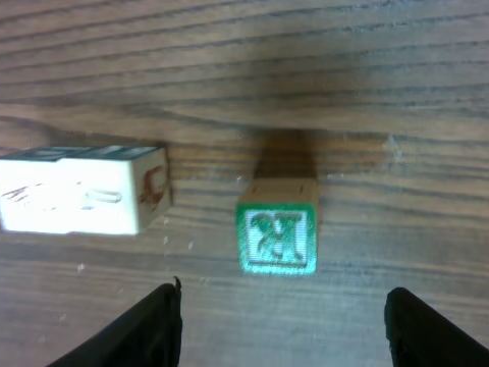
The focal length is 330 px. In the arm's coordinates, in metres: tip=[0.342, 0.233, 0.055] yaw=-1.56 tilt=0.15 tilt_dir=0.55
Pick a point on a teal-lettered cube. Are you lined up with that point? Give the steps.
Teal-lettered cube: at (277, 204)
Where the gripper would land: (297, 252)
Offset right in the image ≈ -0.007 m
Offset up in the image ≈ 0.019 m
Image right, in the arm's axes = (cos(yaw), sin(yaw)) = (cos(-1.56), sin(-1.56)) = (0.011, -1.000)
Image up, in the arm's axes = (-sin(yaw), cos(yaw)) = (1.000, 0.011)
Move = offset right * image right + offset up * image up = -0.007 * (0.011, -1.000) + 0.019 * (1.000, 0.011) = (0.019, 0.007) m
New position = tip + move = (0.342, 0.233) + (0.019, 0.007) = (0.361, 0.240) m
Distance to move = sqrt(0.019^2 + 0.007^2) = 0.02025 m
Lined up (within 0.02 m)? 0.02025 >= 0.02, so no
